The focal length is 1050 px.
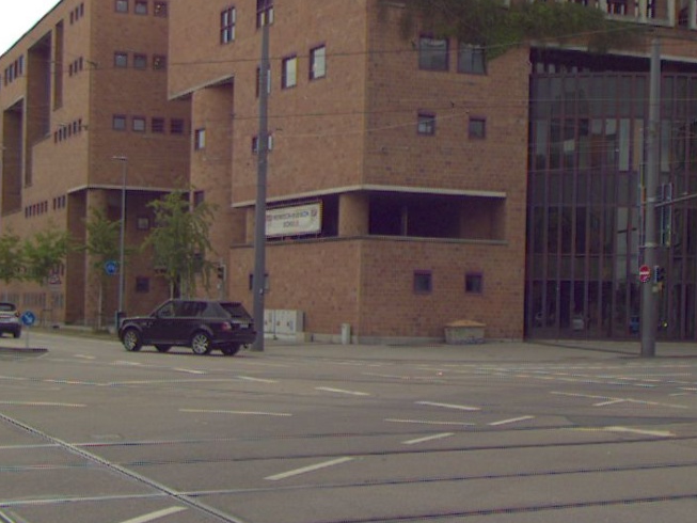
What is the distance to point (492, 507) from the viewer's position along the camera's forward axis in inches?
313

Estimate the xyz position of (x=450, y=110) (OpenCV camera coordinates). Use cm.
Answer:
(450, -633, 4634)

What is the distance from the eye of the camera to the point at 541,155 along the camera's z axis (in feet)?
156

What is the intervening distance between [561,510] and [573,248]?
40535 millimetres

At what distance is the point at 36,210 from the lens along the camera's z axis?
7604cm

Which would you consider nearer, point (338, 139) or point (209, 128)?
point (338, 139)

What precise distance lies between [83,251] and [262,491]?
60.1 m

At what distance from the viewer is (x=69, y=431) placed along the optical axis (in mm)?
11904

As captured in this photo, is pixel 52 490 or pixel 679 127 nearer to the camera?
pixel 52 490

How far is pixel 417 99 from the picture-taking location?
46.0m

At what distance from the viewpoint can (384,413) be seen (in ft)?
46.6

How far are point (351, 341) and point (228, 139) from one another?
17350mm

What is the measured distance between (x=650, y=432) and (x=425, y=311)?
108 feet

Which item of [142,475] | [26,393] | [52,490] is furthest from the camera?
[26,393]

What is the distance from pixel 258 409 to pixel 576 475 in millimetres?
5970

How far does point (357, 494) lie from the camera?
8320mm

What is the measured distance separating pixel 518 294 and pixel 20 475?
130 ft

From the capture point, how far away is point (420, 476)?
30.7 ft

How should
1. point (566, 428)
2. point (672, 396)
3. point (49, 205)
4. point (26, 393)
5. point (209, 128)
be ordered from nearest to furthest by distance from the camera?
point (566, 428) < point (26, 393) < point (672, 396) < point (209, 128) < point (49, 205)

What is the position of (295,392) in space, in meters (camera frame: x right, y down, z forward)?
(-0.88, 2.07, 17.22)

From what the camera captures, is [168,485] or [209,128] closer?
[168,485]

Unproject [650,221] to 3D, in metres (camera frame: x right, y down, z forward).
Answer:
(11.53, -1.47, 40.17)

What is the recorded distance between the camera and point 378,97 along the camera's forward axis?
1788 inches
